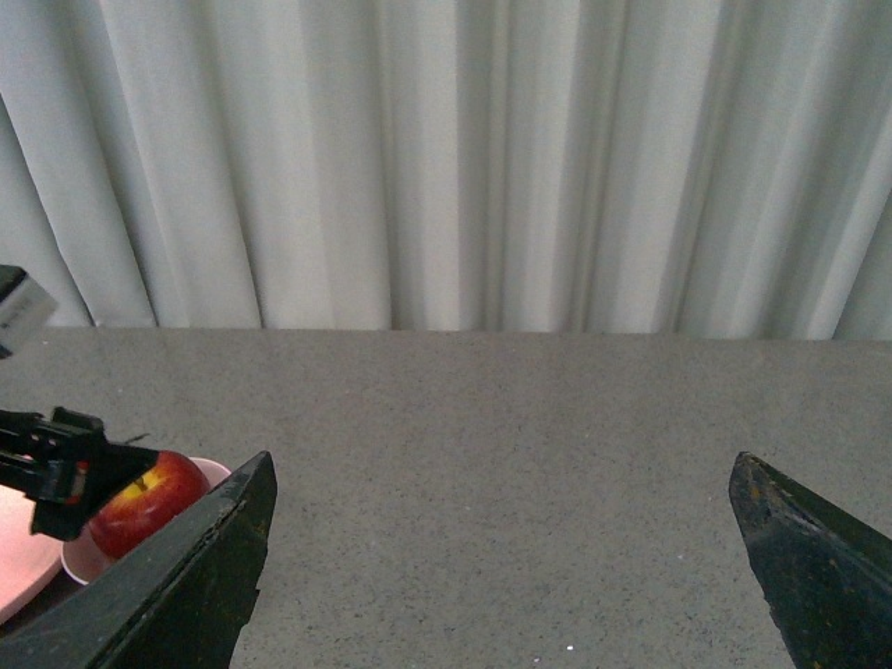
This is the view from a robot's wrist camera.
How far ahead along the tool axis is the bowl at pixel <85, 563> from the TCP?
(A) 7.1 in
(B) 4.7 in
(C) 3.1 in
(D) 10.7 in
(A) 7.1 in
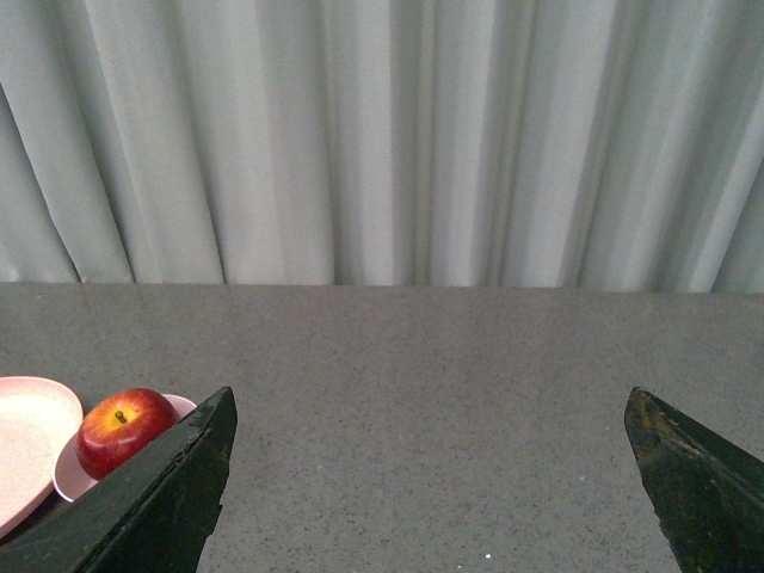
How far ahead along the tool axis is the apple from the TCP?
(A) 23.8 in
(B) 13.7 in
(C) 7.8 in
(C) 7.8 in
